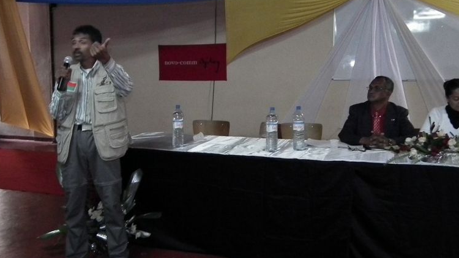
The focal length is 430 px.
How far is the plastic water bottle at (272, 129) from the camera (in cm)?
259.6
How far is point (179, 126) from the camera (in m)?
2.764
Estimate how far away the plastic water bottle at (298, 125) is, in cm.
259.2
